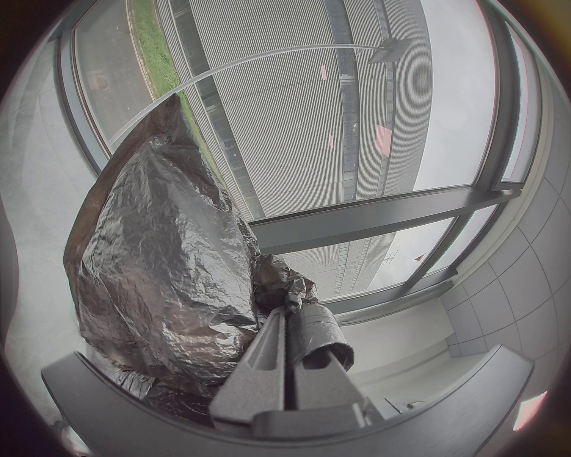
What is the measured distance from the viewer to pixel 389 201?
0.64m

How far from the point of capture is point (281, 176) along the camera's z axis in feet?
1.79

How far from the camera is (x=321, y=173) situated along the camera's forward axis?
554 millimetres

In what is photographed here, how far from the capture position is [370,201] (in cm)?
64.9

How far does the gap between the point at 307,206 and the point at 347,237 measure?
21.2cm

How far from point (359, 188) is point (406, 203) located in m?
0.27

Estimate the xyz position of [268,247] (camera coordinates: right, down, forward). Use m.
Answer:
(-0.068, 0.070, 0.606)

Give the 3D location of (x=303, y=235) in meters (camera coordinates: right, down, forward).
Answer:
(0.070, 0.026, 0.610)

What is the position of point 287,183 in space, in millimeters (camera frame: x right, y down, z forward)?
(4, -172, 569)

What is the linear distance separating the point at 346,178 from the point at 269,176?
0.31 m

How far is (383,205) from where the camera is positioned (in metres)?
0.63

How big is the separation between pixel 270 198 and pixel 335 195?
10.77 inches

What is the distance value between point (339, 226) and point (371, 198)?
22.2 centimetres

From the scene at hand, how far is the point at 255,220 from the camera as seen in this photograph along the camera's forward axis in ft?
2.24

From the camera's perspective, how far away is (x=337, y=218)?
0.63 meters

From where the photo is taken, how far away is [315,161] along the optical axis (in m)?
0.52

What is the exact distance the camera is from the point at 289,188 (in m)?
0.58

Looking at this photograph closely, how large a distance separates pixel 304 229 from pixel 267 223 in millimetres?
162
